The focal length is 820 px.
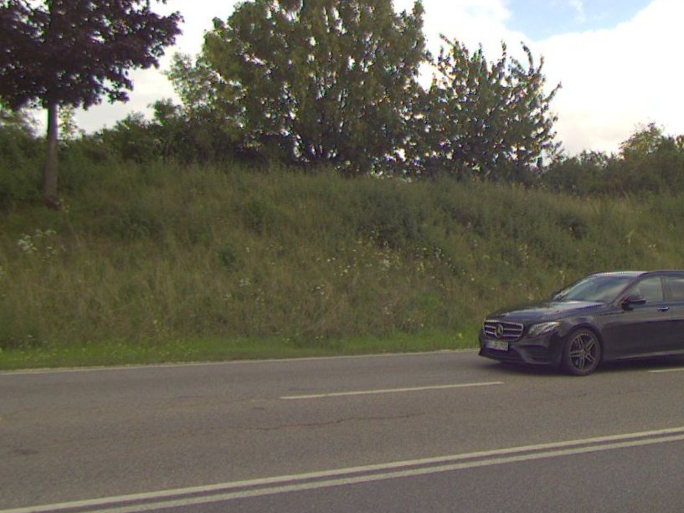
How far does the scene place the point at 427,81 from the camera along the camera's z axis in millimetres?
29381

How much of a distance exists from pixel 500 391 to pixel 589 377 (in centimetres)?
198

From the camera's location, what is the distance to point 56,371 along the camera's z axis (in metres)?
11.2

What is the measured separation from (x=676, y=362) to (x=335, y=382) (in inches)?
216

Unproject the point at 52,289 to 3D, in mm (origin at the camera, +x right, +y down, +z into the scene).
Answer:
(-5595, 632, 16648)

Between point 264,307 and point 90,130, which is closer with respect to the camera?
point 264,307

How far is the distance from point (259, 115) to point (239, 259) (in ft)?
29.5

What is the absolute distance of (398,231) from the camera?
71.4ft

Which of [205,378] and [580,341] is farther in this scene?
[580,341]

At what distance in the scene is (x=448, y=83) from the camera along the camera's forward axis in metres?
31.2

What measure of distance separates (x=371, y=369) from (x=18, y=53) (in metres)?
11.8

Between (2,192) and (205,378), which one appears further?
(2,192)

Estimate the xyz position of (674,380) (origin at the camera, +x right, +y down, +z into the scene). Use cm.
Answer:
(428, 153, 1027)

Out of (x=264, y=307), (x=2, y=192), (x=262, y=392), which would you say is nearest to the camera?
(x=262, y=392)

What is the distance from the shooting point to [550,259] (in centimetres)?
2297

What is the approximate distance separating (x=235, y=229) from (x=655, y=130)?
22.5 m

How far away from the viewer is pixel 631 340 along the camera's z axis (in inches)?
470

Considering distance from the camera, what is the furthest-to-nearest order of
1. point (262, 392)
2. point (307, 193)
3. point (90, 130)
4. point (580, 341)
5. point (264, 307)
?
point (90, 130) > point (307, 193) > point (264, 307) > point (580, 341) > point (262, 392)

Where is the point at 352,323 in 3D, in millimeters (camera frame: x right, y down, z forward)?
(258, 1390, 17875)

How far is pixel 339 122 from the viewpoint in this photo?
29.4m

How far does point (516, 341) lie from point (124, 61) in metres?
13.7

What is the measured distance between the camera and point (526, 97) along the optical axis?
101 feet

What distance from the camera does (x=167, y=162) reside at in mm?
22769
